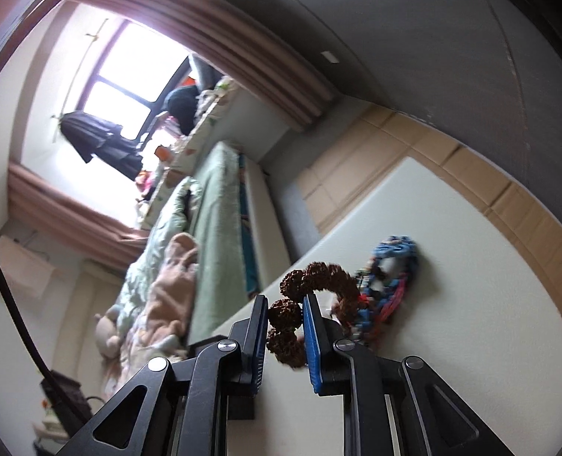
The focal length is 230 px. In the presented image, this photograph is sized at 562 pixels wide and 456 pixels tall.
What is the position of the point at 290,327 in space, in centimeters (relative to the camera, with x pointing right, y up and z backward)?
(0.5, -5.4, -11.6)

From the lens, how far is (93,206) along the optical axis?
1644mm

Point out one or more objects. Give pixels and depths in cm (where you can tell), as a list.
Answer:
- table (466,341): 11.2 cm
- bracelet (317,278)

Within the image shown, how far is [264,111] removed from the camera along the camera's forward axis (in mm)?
1488

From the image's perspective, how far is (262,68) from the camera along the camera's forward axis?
3.844 feet

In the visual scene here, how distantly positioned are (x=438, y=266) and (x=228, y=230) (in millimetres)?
641

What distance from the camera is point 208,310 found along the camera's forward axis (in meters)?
0.463

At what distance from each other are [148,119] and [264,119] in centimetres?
156.6

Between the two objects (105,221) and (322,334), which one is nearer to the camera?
(322,334)

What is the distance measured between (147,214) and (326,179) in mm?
1594

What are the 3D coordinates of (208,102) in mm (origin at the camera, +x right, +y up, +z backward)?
(-543, 955, -1478)

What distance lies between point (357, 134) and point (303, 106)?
493 millimetres

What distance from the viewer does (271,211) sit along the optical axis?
1.138 m

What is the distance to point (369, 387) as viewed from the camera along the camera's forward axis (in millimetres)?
51

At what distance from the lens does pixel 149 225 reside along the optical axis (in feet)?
6.101

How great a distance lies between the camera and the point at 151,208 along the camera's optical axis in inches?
70.34

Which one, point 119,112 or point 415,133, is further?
point 119,112

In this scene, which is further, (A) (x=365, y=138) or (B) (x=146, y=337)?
(A) (x=365, y=138)
